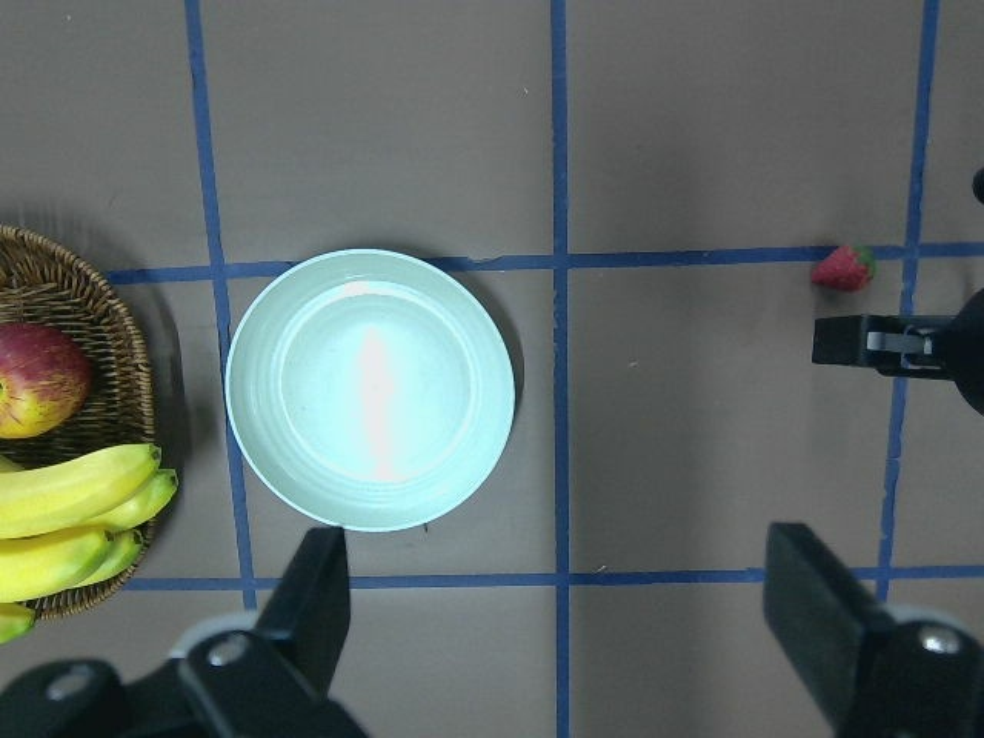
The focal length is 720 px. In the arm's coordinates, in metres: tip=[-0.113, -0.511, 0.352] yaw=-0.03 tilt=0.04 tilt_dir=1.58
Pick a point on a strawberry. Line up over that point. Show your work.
Strawberry: pixel (846, 269)
Spot straight below the gripper: (533, 338)
Offset right in the picture: about 0.204 m
Offset up in the picture: about 0.046 m
Picture right, in the arm's axes = (cos(yaw), sin(yaw)) = (cos(-0.03), sin(-0.03)) = (1.000, -0.030)
Picture up, in the arm's axes = (-sin(yaw), cos(yaw)) = (0.030, 1.000)
Move = offset right * picture right + offset up * picture up = 0.204 * (1.000, -0.030) + 0.046 * (0.030, 1.000) = (0.205, 0.040) m
New position = tip + move = (-0.113, -0.511) + (0.205, 0.040) = (0.092, -0.471) m
Distance to move = sqrt(0.205^2 + 0.040^2) = 0.209 m
Lined up to begin with (within 0.02 m)? 0.209 >= 0.02, so no
